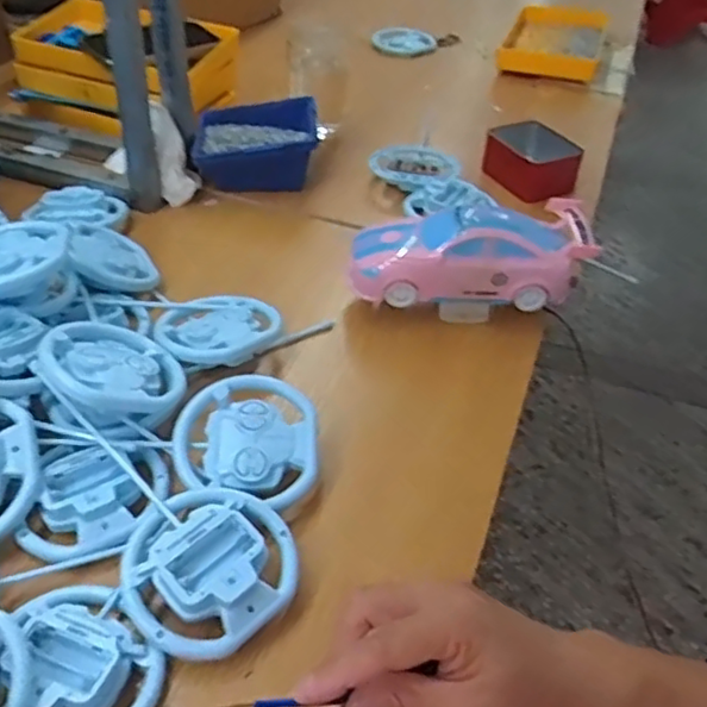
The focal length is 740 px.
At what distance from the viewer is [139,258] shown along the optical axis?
2.262ft

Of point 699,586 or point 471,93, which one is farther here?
point 699,586

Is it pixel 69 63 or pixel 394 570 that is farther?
pixel 69 63

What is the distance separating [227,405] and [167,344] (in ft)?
0.291

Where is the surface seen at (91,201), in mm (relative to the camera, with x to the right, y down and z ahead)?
(-270, -156, 742)

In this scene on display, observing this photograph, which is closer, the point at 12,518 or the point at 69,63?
the point at 12,518

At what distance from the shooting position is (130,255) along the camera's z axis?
687 mm

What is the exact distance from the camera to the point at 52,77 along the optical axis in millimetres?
875

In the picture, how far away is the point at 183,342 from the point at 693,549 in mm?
1178

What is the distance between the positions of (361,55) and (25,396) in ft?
2.447

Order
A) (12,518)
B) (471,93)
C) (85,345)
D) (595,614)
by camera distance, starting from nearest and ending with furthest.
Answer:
(12,518)
(85,345)
(471,93)
(595,614)

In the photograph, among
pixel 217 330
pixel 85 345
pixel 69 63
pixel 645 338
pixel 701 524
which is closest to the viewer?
pixel 85 345

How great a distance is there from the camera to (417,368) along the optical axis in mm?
641

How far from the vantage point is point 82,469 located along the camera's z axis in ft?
1.657

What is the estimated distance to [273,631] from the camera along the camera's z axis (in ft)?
1.485

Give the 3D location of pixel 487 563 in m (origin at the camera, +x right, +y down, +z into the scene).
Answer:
(0.240, 0.378, 1.358)

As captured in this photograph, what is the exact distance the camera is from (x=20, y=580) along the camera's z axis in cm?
45.6

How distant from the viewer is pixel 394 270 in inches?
24.66

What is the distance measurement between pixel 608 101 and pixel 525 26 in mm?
220

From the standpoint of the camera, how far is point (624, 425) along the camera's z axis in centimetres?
159.2

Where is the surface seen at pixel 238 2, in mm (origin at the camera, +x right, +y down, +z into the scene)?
(-187, -572, 1174)

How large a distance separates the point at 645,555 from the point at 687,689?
3.723 ft

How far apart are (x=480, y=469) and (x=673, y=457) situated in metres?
1.164
